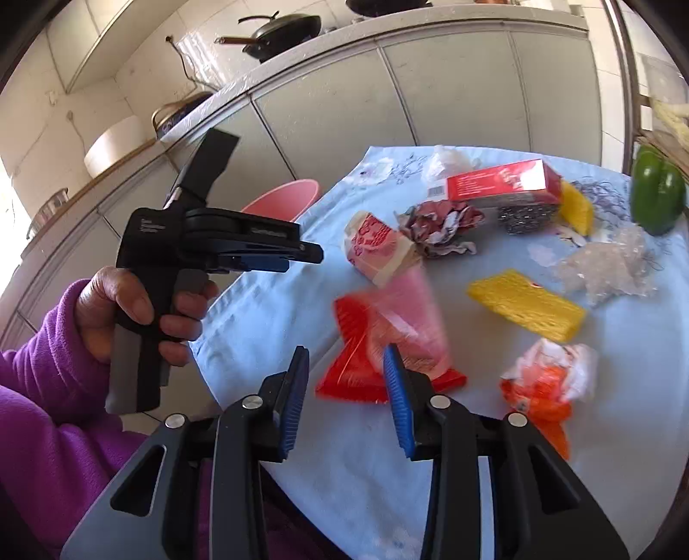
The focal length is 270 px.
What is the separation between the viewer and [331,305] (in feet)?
0.801

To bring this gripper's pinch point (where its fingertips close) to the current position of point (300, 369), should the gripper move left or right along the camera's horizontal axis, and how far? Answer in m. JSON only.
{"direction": "left", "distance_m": 0.019}

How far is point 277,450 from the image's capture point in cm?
6.2

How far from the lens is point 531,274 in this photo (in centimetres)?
18.0

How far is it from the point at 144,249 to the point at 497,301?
0.222 metres

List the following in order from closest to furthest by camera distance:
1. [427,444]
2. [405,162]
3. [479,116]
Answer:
[427,444] < [405,162] < [479,116]

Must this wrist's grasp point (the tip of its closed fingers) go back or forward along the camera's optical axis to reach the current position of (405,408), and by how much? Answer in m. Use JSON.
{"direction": "back", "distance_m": 0.053}

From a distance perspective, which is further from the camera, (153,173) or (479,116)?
(153,173)

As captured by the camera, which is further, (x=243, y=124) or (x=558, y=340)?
(x=243, y=124)

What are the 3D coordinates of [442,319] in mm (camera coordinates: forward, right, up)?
(190, 73, -26)

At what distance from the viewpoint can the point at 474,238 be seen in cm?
23.0

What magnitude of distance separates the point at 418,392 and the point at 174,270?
167mm

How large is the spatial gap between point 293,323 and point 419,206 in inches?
6.30

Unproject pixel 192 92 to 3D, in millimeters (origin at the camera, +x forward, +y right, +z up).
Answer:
(954, -815, 1022)

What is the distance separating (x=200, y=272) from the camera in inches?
6.90

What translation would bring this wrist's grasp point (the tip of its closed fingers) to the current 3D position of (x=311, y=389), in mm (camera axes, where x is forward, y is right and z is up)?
(61, -27, -43)

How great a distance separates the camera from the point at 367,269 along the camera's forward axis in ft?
0.786

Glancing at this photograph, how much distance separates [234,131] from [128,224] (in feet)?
2.439

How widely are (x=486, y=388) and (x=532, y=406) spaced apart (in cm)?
4.4

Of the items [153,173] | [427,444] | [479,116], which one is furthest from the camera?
[153,173]

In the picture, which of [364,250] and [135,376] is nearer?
[135,376]

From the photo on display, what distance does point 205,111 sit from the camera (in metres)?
0.603

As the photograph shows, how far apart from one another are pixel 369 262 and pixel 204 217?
0.483ft

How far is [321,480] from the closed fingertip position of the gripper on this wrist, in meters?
0.092

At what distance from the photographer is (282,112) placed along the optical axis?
2.082 ft

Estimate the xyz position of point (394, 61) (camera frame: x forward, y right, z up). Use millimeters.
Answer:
(510, 130, 593)

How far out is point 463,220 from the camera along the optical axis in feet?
0.677
